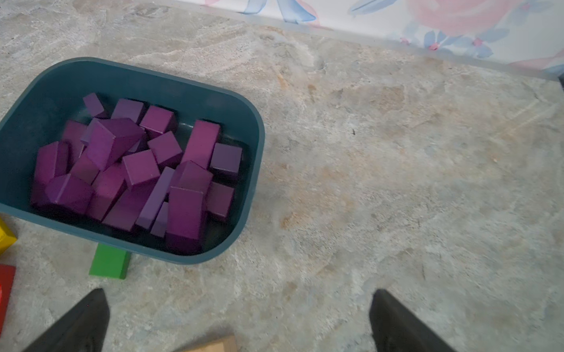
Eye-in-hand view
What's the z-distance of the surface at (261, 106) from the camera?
about 0.354 metres
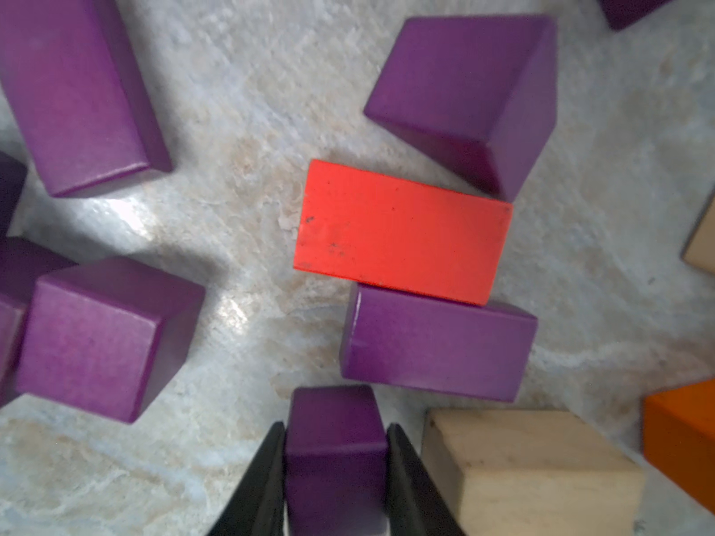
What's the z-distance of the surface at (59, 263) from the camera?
about 0.082 metres
